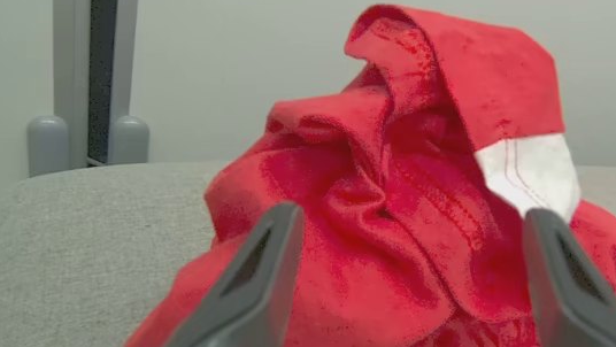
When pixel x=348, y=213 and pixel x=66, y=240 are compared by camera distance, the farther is pixel x=66, y=240.
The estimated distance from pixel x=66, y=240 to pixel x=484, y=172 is 24.9 centimeters.
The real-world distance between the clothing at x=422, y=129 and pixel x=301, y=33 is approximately 55.0 centimeters.
